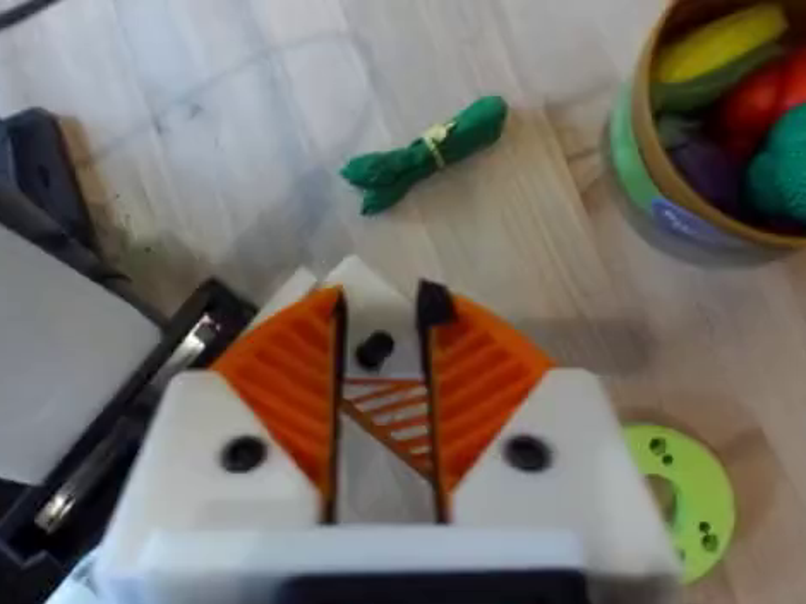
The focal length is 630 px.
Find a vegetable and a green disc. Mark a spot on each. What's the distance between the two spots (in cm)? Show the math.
Vegetable: pixel (427, 144), depth ≈ 37.2 cm
Green disc: pixel (681, 498), depth ≈ 35.0 cm
Offset across the image ≈ 24.6 cm
Depth offset = 37.2 − 35.0 = 2.2 cm
Straight-line distance = √(offset across the image² + depth offset²) = √(24.6² + 2.2²) = 24.7 cm
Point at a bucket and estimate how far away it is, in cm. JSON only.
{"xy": [690, 223], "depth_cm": 31.2}
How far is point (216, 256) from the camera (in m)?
0.405
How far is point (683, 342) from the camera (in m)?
0.373
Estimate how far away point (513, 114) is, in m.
0.395
